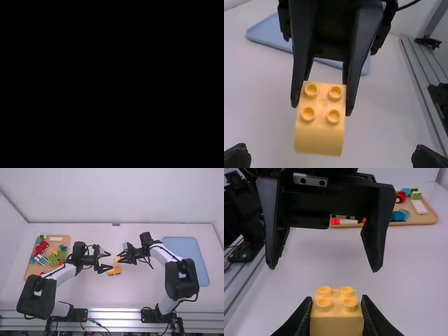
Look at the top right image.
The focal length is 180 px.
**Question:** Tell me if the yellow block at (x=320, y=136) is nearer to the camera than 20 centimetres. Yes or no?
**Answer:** Yes

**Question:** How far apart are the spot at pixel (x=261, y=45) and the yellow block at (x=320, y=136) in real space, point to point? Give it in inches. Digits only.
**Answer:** 17.7

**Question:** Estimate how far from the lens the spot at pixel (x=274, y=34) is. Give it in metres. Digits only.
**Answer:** 0.552

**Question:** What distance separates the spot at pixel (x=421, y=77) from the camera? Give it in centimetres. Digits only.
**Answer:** 54.5

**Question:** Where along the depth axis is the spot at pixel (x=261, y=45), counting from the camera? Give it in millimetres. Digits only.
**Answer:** 487

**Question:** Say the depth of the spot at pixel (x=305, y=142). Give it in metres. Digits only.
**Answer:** 0.110

